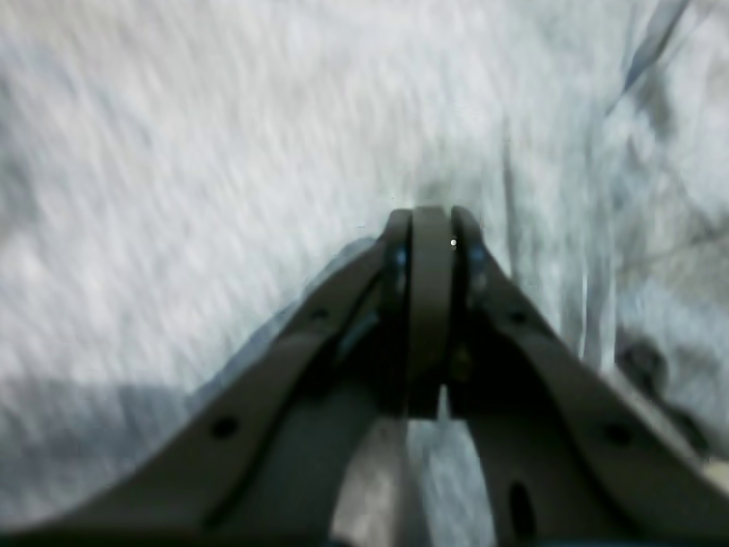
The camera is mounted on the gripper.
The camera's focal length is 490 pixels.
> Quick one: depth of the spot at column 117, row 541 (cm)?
4.1 centimeters
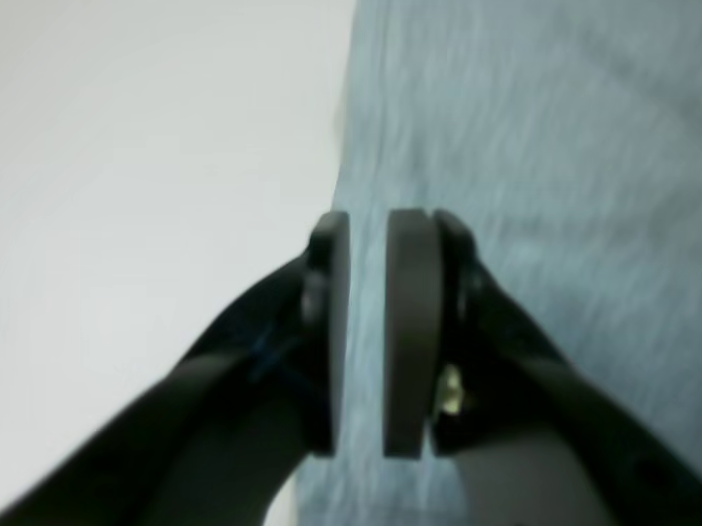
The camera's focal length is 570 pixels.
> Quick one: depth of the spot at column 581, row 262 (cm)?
24.4 centimeters
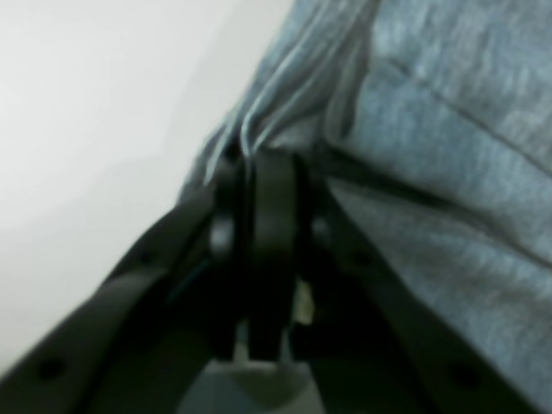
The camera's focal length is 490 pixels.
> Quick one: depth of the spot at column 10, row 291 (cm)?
13.2 centimeters
